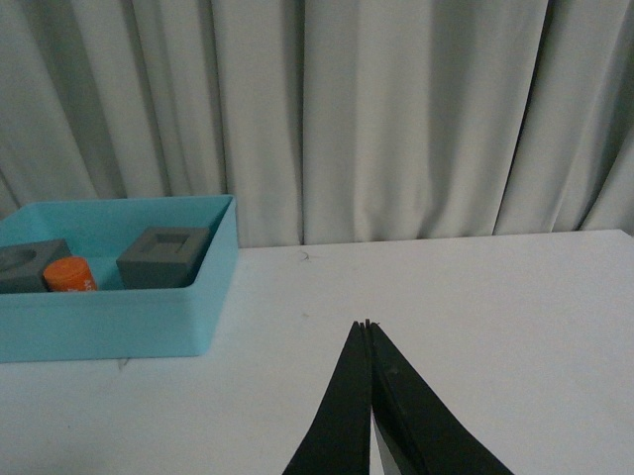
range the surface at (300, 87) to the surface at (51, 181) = 400 millimeters
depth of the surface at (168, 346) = 442 millimeters
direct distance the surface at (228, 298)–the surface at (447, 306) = 296 millimeters
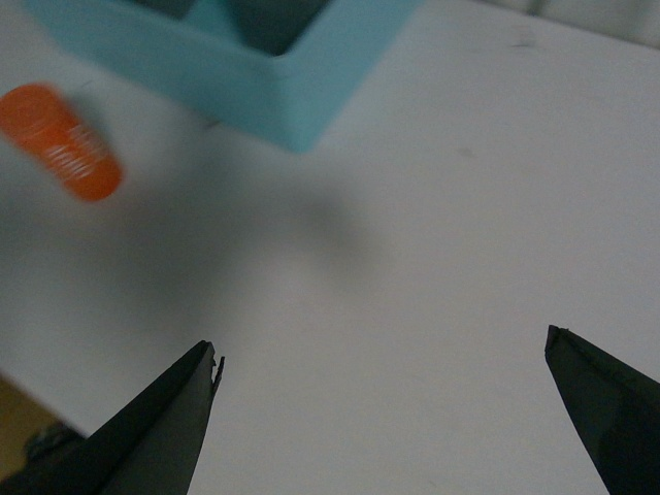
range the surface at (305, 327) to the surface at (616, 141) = 304 millimeters
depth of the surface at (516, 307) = 292 millimeters
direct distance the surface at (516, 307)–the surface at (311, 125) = 218 millimeters
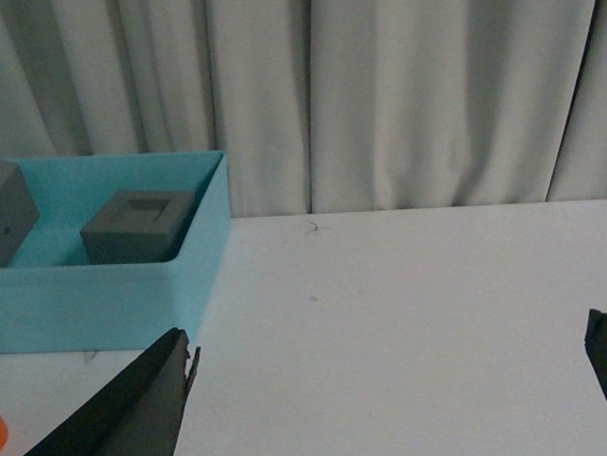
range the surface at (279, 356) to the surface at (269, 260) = 151 millimeters
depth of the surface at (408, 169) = 643 millimeters
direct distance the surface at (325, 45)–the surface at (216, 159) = 189 millimeters
